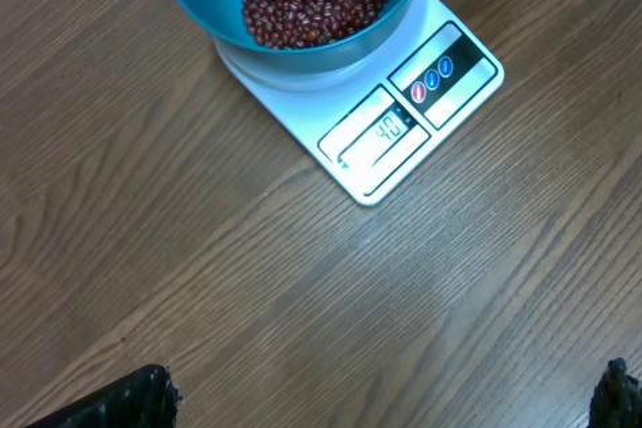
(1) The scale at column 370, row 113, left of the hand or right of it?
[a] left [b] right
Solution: [a]
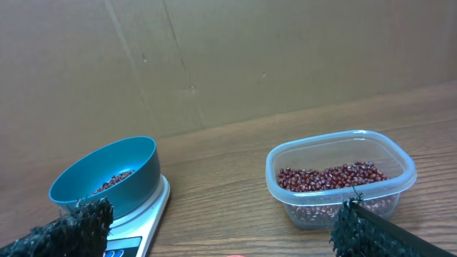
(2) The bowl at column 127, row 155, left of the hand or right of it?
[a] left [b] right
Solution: [a]
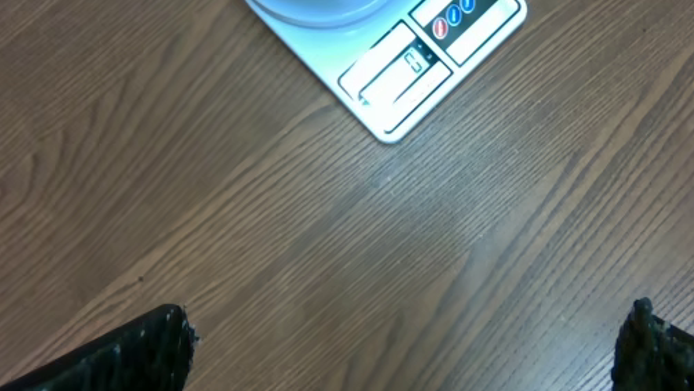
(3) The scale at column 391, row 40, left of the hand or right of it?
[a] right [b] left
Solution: [b]
